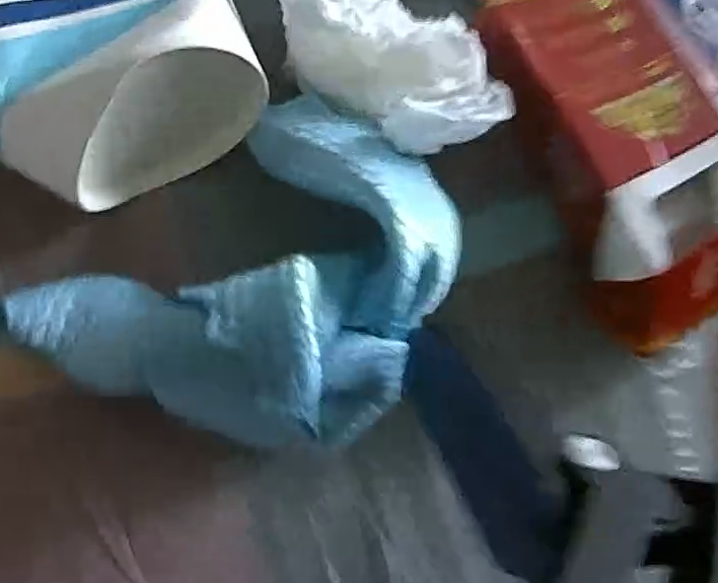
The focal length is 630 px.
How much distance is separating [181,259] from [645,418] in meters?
0.128

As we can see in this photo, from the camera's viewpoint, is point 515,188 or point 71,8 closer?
point 71,8

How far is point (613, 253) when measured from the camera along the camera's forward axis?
0.139m

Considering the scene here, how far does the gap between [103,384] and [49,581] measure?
0.051m

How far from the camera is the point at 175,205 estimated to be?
0.465ft

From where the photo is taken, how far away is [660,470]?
0.501 ft

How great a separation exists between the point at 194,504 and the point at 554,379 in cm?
8.9

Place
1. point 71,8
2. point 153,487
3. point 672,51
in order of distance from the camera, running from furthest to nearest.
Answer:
point 672,51 > point 153,487 > point 71,8

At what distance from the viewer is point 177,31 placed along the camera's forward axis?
10.5 cm

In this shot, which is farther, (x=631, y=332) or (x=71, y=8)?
(x=631, y=332)

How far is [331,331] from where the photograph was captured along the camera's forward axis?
11.7 centimetres

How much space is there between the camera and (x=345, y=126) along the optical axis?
0.422 feet

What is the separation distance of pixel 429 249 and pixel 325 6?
2.20 inches

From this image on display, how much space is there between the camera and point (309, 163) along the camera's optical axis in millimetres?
130

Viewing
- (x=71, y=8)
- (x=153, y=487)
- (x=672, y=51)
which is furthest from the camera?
(x=672, y=51)

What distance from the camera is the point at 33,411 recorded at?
0.412 ft

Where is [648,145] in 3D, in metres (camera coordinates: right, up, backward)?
(0.074, 0.031, -0.140)

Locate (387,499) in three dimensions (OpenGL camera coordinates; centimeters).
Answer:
(0.9, -4.7, -13.8)

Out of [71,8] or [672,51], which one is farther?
[672,51]

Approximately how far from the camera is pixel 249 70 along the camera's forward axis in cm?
11.7

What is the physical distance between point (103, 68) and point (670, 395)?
162mm

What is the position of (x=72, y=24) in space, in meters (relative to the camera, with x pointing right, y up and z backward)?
(-0.055, 0.052, -0.105)

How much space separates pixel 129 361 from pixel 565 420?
10.4 cm
